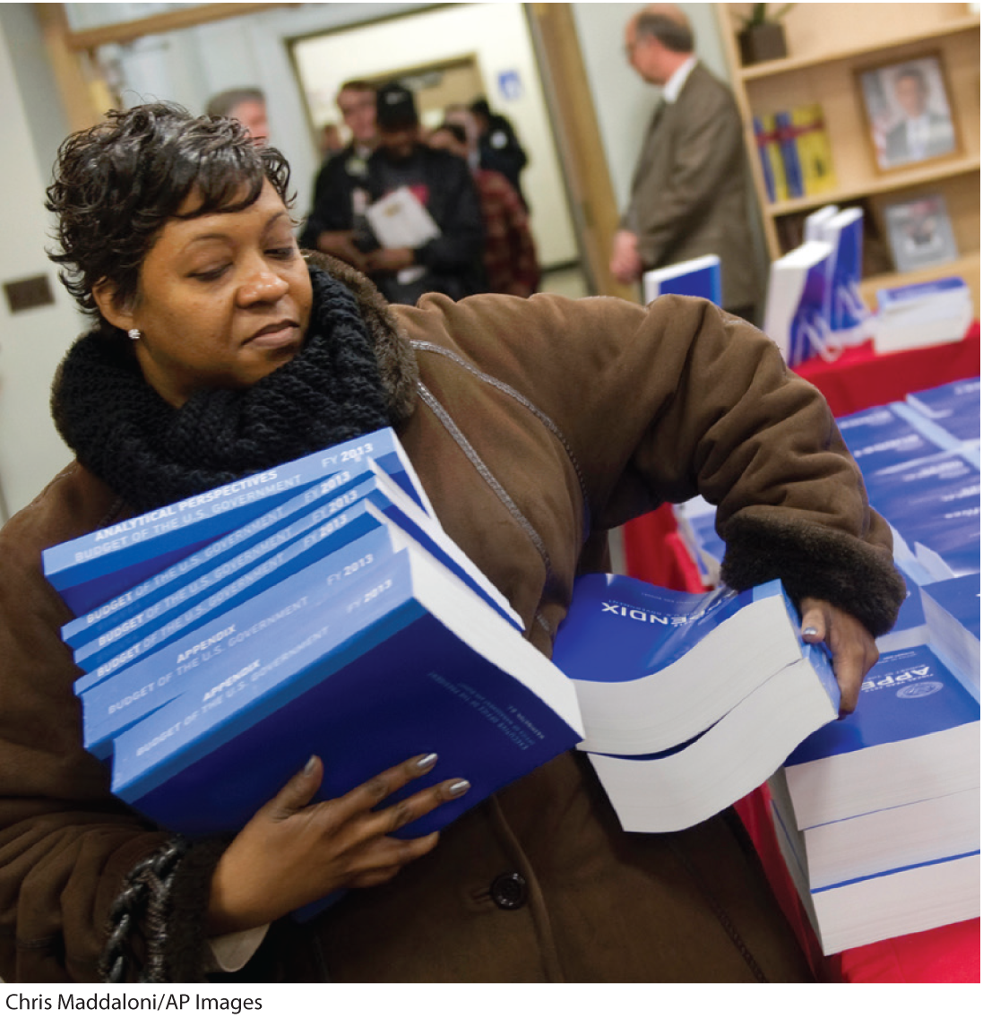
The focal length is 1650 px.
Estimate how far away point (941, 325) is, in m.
2.90
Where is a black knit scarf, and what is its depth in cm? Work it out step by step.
Position in the image: (219, 418)
Endpoints: (67, 443), (379, 375)
Apparent size = √((379 − 67)² + (443 − 375)²) = 319 px
True size ≈ 26.4 cm
Depth = focal length × true size ÷ apparent size = 1650 × 26.4 ÷ 319 = 136.6 cm
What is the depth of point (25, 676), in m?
1.31
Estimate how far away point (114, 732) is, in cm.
115.4
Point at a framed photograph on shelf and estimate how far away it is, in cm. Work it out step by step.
Position in the image: (908, 112)
Endpoints: (900, 61), (916, 164)
Apparent size = √((916 − 900)² + (164 − 61)²) = 104 px
True size ≈ 30.5 cm
Depth = focal length × true size ÷ apparent size = 1650 × 30.5 ÷ 104 = 483.9 cm
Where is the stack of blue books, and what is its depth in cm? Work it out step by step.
Position in the image: (300, 644)
Endpoints: (64, 628), (569, 681)
Apparent size = √((569 − 64)² + (681 − 628)²) = 508 px
True size ≈ 35.9 cm
Depth = focal length × true size ÷ apparent size = 1650 × 35.9 ÷ 508 = 116.6 cm
